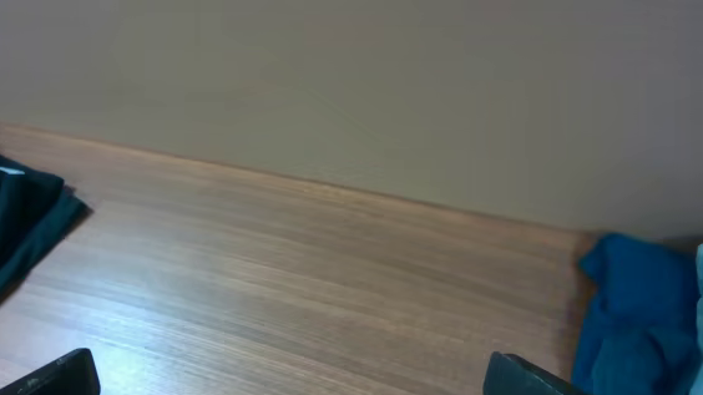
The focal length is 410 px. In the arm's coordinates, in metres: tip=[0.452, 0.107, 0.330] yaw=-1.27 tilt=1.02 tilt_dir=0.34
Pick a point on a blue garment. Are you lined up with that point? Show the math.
Blue garment: at (637, 354)
Where the gripper would land if lowered vertically: below the image
Offset right in the image ≈ 0.288 m
Offset up in the image ≈ 0.081 m
Image right, in the arm's axes = (cos(yaw), sin(yaw)) = (cos(-1.27), sin(-1.27)) = (0.296, -0.955)
Image up, in the arm's axes = (-sin(yaw), cos(yaw)) = (0.955, 0.296)
Move = offset right * image right + offset up * image up = 0.288 * (0.296, -0.955) + 0.081 * (0.955, 0.296) = (0.163, -0.251) m
New position = tip + move = (0.452, 0.107) + (0.163, -0.251) = (0.615, -0.144) m
Distance to move = sqrt(0.163^2 + (-0.251)^2) = 0.299 m
Lined up (within 0.02 m)? 0.299 >= 0.02, so no
